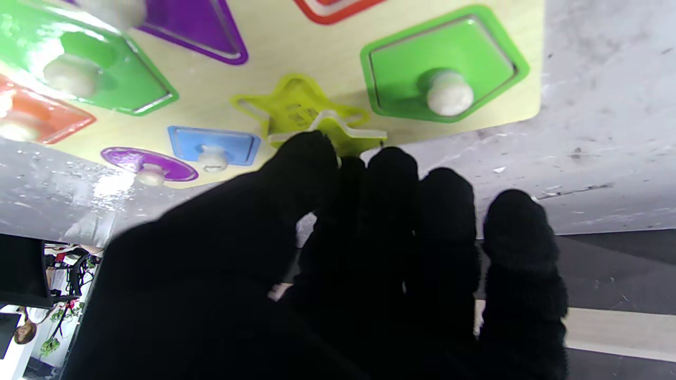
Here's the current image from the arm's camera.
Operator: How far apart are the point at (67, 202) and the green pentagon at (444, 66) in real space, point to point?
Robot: Around 39 cm
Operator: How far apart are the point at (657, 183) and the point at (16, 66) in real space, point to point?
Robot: Around 33 cm
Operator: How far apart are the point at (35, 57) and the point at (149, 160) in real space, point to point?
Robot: Around 8 cm
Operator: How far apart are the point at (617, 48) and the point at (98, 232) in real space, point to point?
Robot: Around 61 cm
